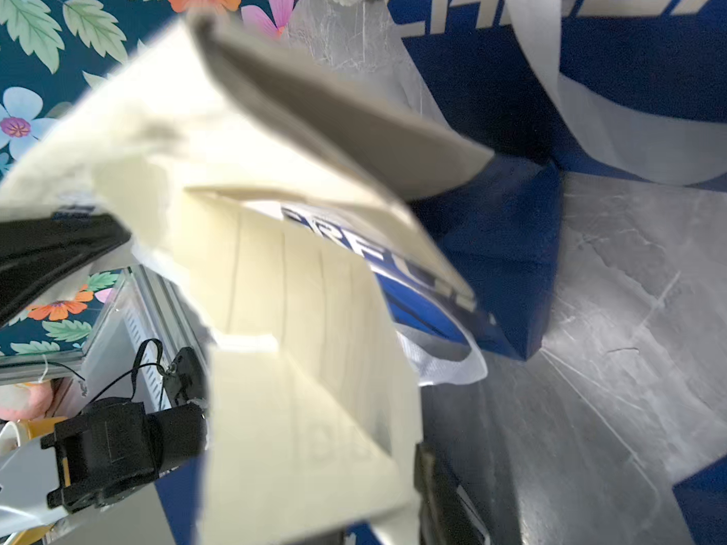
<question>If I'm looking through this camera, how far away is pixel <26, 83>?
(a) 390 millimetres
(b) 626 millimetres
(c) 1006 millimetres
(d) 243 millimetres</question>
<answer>(a)</answer>
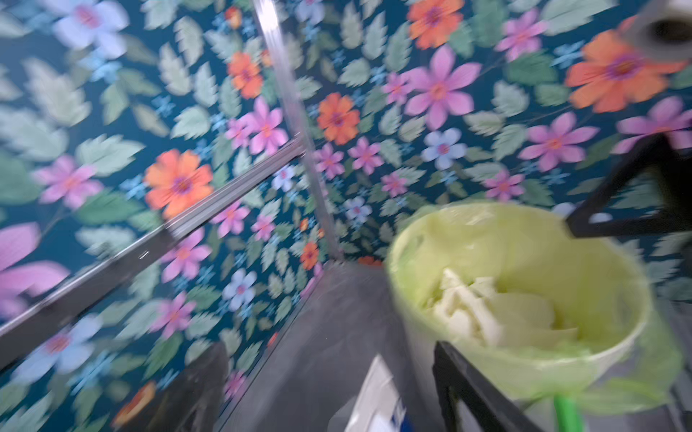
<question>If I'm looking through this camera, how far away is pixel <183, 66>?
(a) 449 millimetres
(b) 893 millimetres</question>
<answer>(a)</answer>
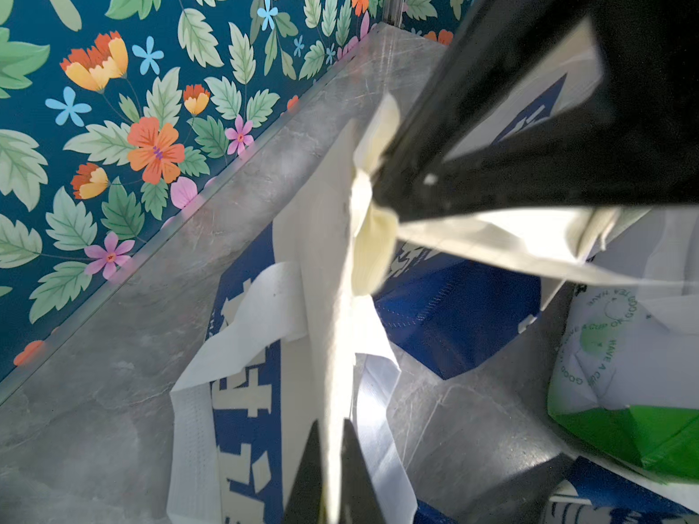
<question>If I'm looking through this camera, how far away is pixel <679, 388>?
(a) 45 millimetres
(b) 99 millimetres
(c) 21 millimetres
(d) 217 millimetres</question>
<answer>(d)</answer>
